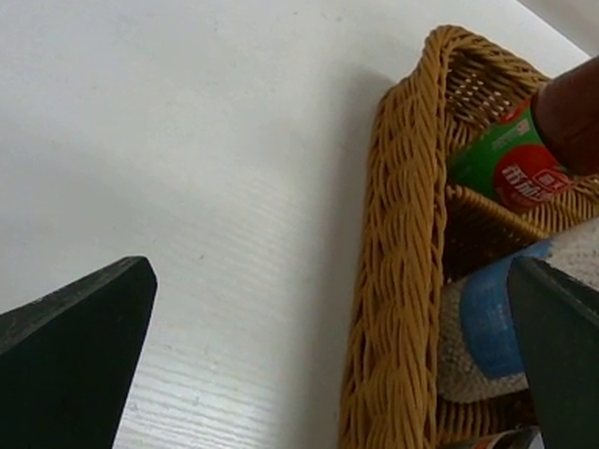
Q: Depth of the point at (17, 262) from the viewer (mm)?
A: 233
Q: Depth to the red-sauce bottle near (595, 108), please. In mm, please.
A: 267
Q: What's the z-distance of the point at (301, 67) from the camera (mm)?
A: 353
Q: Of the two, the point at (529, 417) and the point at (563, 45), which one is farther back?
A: point at (563, 45)
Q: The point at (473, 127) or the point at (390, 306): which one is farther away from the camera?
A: point at (473, 127)
